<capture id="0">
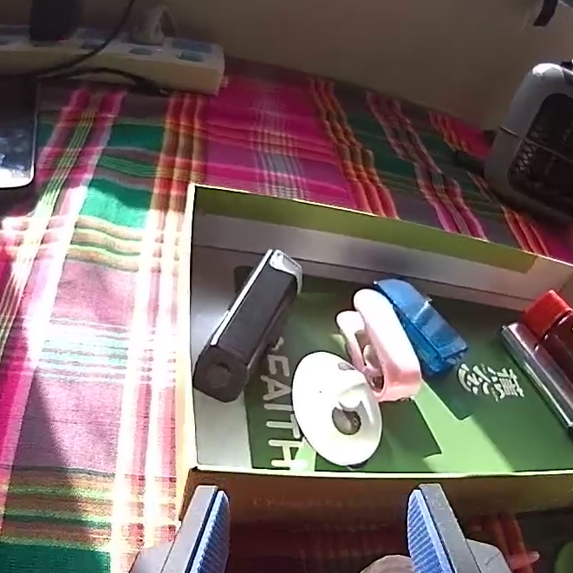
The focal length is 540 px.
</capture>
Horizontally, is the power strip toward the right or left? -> left
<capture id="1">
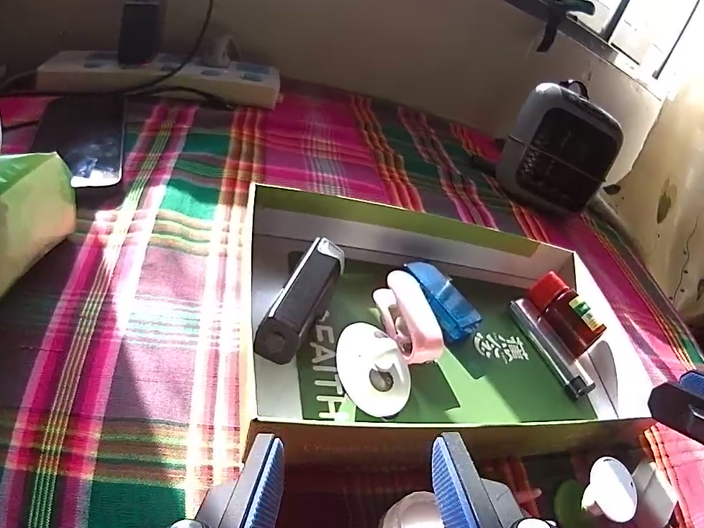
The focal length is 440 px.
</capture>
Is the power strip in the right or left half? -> left
